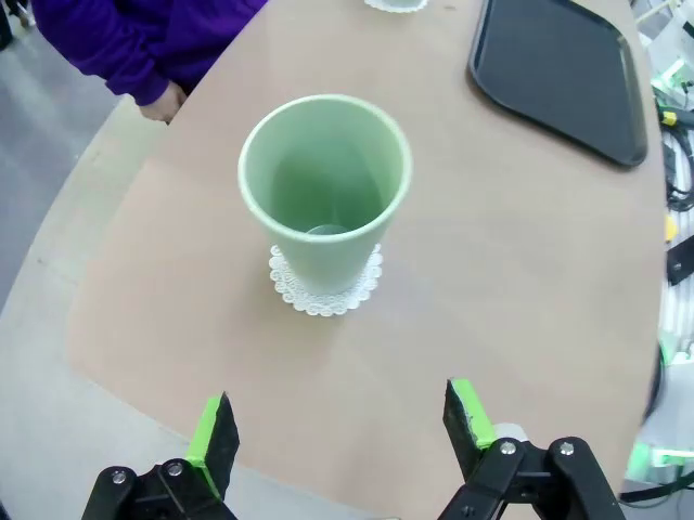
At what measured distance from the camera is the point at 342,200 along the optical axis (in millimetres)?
289

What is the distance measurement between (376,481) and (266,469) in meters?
0.09

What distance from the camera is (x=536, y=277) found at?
342mm

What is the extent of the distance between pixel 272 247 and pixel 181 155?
0.457ft

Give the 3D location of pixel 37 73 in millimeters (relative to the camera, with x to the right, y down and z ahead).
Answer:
(-1623, -1043, 1453)

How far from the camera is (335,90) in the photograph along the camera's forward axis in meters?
0.39

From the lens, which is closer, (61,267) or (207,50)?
(207,50)

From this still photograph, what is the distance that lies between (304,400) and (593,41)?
68.4cm

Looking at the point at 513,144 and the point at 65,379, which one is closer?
the point at 513,144

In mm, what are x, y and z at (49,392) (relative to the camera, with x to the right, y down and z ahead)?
(-997, 425, 1033)

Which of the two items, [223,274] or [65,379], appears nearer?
[223,274]

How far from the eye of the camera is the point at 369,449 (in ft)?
0.95

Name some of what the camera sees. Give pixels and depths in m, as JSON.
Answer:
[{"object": "cup", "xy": [323, 190], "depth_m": 0.276}, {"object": "table", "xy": [521, 249], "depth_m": 0.349}]

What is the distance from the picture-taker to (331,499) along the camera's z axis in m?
0.27

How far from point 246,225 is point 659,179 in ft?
1.72

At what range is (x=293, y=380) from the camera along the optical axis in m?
0.30

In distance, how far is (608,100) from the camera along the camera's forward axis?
1.427 ft

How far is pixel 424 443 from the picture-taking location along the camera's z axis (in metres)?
0.29
